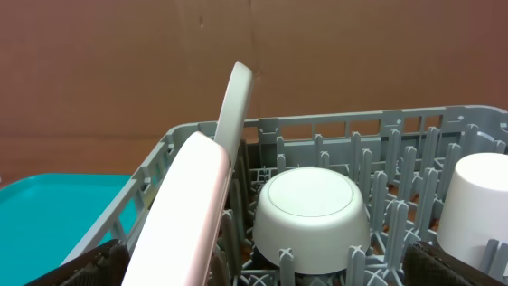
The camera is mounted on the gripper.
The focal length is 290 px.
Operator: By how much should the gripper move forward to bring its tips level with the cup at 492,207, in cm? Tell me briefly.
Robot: About 12 cm, forward only.
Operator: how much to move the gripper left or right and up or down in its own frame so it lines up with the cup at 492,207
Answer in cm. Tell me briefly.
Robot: Shift 18 cm right and 7 cm down.
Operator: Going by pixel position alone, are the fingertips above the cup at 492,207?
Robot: No.
